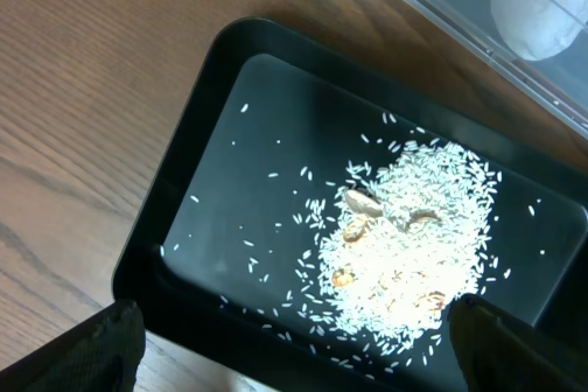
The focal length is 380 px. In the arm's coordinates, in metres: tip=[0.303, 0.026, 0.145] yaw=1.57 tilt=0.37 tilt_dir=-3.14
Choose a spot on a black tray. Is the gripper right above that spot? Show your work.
Black tray: at (317, 99)
Where the gripper would land: (292, 214)
Offset right in the picture ≈ 0.016 m
Offset up in the picture ≈ 0.074 m
Picture right, in the arm's axes = (cos(yaw), sin(yaw)) = (cos(1.57), sin(1.57)) = (0.001, 1.000)
Picture up, in the arm's axes = (-sin(yaw), cos(yaw)) = (-1.000, 0.001)
Move = offset right × picture right + offset up × picture up = 0.016 × (0.001, 1.000) + 0.074 × (-1.000, 0.001) = (-0.074, 0.016) m
Goal = tip + move = (0.303, 0.026) + (-0.074, 0.016) = (0.229, 0.042) m
Distance to move = √((-0.074)² + 0.016²) = 0.076 m
Lined up (within 0.02 m)? 0.076 ≥ 0.02, so no
